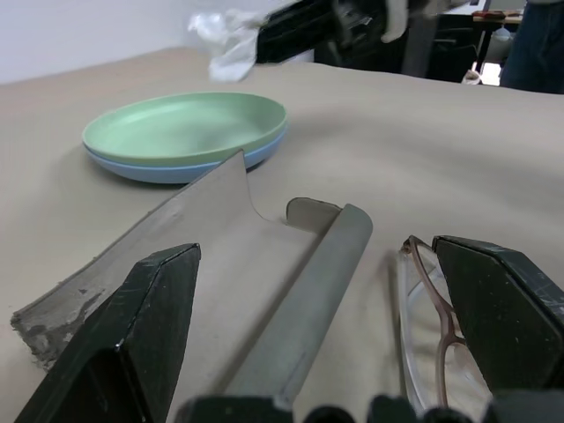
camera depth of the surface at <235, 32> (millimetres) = 240
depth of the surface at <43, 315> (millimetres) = 121
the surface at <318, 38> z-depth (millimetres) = 234
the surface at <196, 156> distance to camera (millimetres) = 263
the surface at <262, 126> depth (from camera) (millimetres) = 366
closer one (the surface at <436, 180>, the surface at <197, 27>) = surface at <197, 27>
